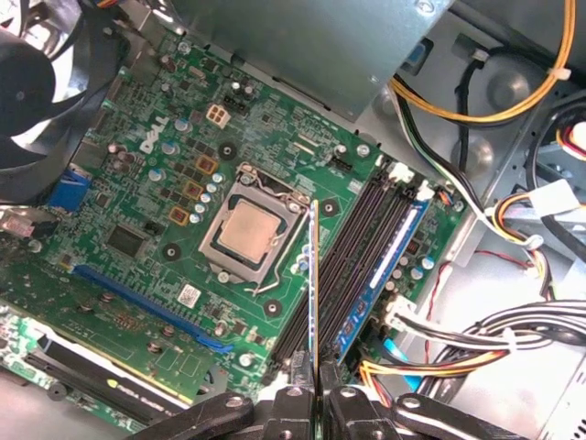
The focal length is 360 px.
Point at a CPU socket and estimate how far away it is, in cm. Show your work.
Position in the image: (257, 220)
Endpoints: (229, 277), (277, 181)
Span in the image = sqrt((277 - 229)^2 + (277 - 181)^2) = 107 px
Physical span: about 6.9 cm
Distance from the camera = focal length * physical span / span in the image = 360 * 6.9 / 107 = 23.2 cm
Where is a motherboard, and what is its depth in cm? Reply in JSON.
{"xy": [161, 265], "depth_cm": 23.6}
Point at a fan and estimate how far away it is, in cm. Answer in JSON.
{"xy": [31, 167], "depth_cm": 16.9}
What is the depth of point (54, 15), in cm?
15.2
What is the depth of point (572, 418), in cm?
26.5
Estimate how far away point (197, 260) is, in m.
0.237
